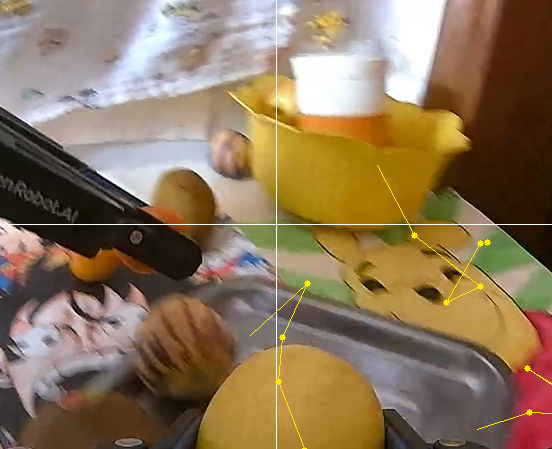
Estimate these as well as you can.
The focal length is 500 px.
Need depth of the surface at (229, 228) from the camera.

It's roughly 16.1 in from the lens.

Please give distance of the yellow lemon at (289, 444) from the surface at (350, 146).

Roughly 11.5 in.

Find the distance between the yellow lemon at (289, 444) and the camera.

I'd say 4.0 in.

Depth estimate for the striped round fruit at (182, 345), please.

I'd say 9.1 in.

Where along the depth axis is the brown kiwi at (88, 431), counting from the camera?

Around 6.8 in.

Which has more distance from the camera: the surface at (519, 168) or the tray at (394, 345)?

Farther: the surface at (519, 168)

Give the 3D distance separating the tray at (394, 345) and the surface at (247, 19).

My estimate is 13.6 in.

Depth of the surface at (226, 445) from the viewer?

Its depth is about 4.1 in.

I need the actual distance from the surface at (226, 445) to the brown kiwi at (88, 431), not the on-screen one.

Approximately 3.8 in.

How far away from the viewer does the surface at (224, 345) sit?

The camera is 9.6 in from the surface at (224, 345).

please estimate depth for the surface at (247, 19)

The surface at (247, 19) sits about 18.6 in away.

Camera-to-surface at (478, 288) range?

I'd say 15.4 in.

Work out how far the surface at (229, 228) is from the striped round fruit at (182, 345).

About 7.3 in apart.

